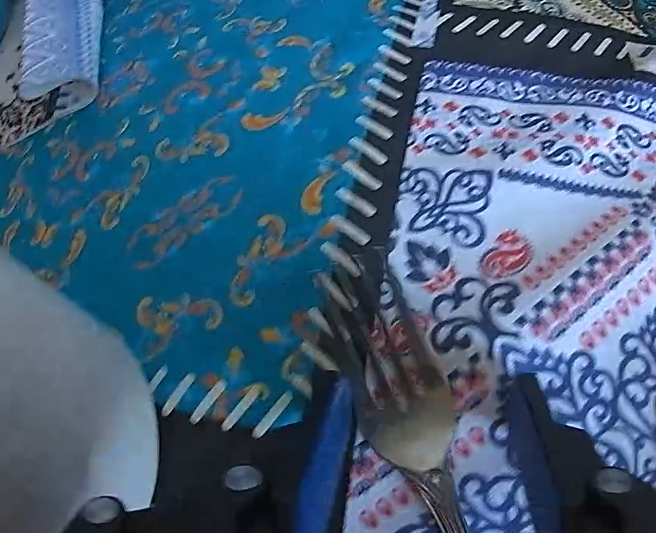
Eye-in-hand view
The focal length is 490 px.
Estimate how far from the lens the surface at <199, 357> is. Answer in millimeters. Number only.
141
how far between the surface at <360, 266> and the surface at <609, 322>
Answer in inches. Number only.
2.9
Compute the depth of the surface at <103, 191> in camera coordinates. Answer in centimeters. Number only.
17.7
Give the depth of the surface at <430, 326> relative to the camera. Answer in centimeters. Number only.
13.2
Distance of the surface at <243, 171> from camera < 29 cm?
yes
